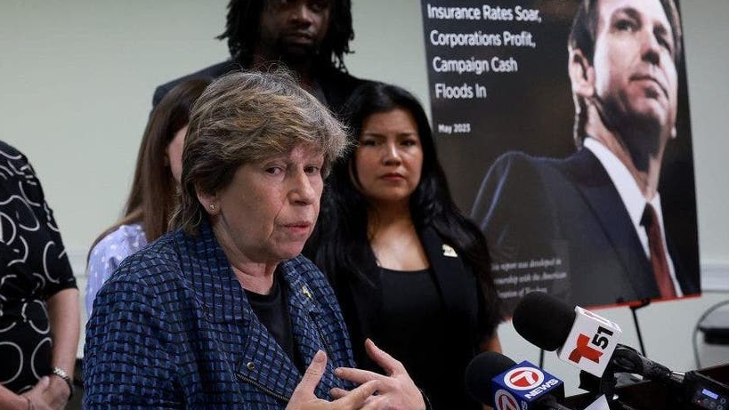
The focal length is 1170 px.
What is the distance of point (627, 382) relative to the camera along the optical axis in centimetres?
168

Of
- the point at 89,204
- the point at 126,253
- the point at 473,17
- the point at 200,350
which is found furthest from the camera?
the point at 89,204

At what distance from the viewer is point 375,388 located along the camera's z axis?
149 centimetres

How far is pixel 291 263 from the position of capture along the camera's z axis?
1774 millimetres

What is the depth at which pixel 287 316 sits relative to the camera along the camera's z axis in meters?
1.68

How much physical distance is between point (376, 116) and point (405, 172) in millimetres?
146

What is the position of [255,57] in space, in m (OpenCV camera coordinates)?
(-0.26, -0.35, 2.77)

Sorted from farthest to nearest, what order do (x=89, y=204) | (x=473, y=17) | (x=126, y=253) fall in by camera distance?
(x=89, y=204) > (x=473, y=17) > (x=126, y=253)

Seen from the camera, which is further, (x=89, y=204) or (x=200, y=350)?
(x=89, y=204)

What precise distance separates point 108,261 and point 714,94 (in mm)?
3024

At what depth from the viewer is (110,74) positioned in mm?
4945

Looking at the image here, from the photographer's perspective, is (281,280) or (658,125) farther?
(658,125)

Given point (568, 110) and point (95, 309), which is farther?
point (568, 110)

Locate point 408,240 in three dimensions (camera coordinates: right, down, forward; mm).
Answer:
(99, 81, 2661)

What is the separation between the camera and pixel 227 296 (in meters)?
1.55

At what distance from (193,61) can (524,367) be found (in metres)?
3.65

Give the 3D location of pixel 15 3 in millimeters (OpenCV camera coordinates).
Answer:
(-1499, -868, 4985)

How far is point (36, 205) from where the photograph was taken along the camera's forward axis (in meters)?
2.81

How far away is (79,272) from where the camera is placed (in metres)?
5.04

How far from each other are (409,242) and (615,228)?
2.37 ft

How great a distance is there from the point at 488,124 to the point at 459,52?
0.19m

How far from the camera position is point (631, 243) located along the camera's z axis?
3.15 m

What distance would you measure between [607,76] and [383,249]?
843mm
